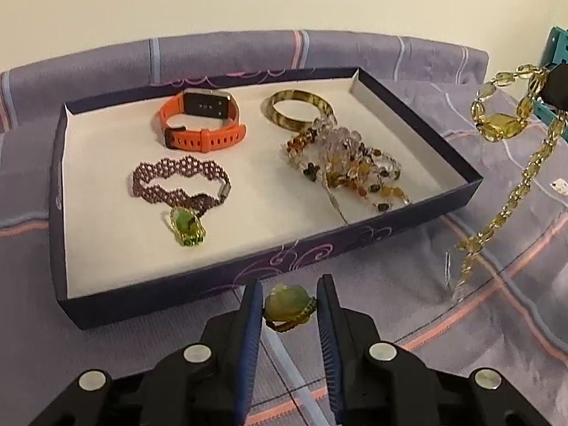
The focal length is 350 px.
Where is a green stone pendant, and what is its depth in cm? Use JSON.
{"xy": [188, 225], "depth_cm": 20.0}
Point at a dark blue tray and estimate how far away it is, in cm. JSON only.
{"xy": [58, 184], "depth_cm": 18.6}
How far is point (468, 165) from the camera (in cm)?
26.0
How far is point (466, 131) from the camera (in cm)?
35.7
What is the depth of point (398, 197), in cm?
26.1
